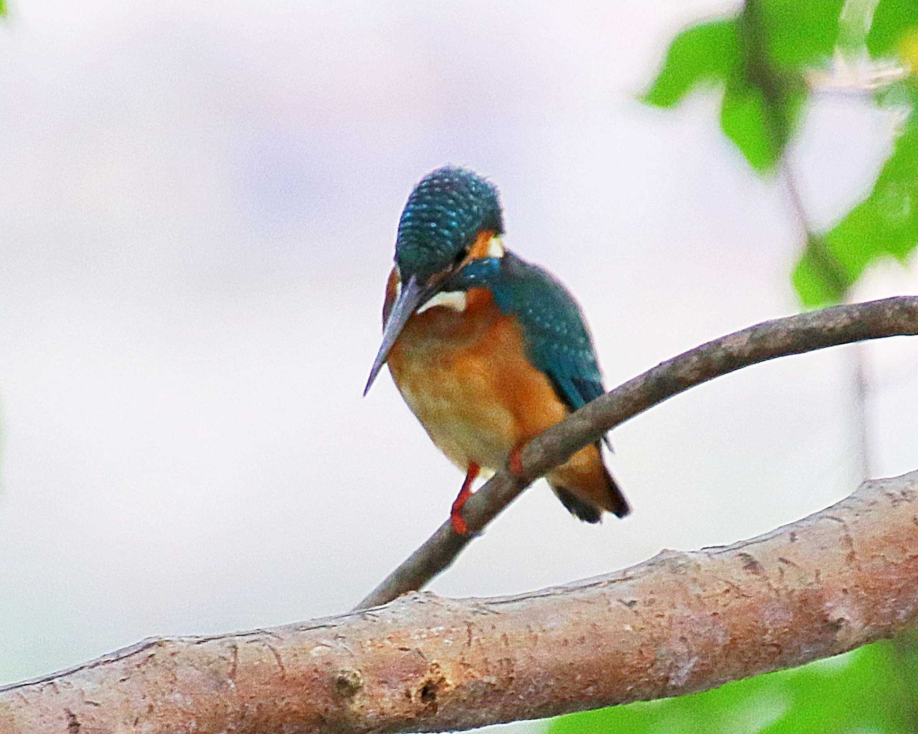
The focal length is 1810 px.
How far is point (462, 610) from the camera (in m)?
0.40
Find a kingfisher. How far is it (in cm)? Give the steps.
Location: (487, 344)
Edges: (416, 187), (584, 520)
Apparent size = √((584 − 416)² + (520 − 187)²) = 373 px
True size ≈ 12.0 cm
Depth = focal length × true size ÷ apparent size = 1810 × 12.0 ÷ 373 = 58.2 cm
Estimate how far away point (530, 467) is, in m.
0.49
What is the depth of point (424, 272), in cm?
53.0
